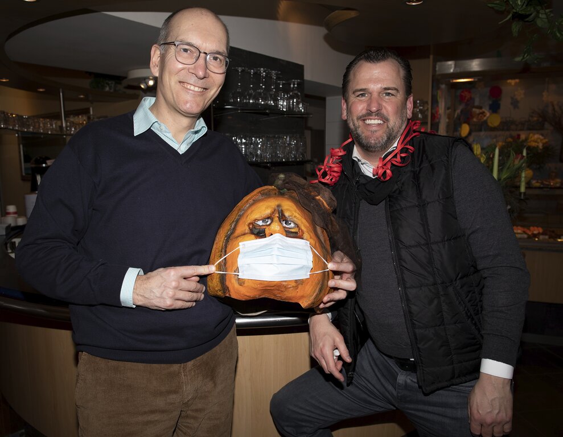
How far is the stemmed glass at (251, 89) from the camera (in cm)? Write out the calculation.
Edge pixels: (250, 68), (250, 106)
Actual size ≈ 36.8 cm
Size in the image = 106 - 68 = 38 px
Focal length ≈ 430 px
Depth = focal length × actual size / size in the image = 430 × 36.8 / 38 = 416.4 cm
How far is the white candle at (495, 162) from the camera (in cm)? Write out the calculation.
Edge pixels: (496, 146), (495, 178)
Actual size ≈ 27.5 cm
Size in the image = √((496 - 495)² + (178 - 146)²) = 32 px
Depth = focal length × actual size / size in the image = 430 × 27.5 / 32 = 369.5 cm
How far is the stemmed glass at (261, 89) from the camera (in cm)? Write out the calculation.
Edge pixels: (261, 68), (261, 105)
Actual size ≈ 38.0 cm
Size in the image = 105 - 68 = 37 px
Depth = focal length × actual size / size in the image = 430 × 38.0 / 37 = 441.6 cm
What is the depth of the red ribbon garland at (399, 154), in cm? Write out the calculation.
Edge pixels: (420, 123), (377, 178)
Actual size ≈ 29.6 cm
Size in the image = √((420 - 377)² + (178 - 123)²) = 70 px
Depth = focal length × actual size / size in the image = 430 × 29.6 / 70 = 181.8 cm
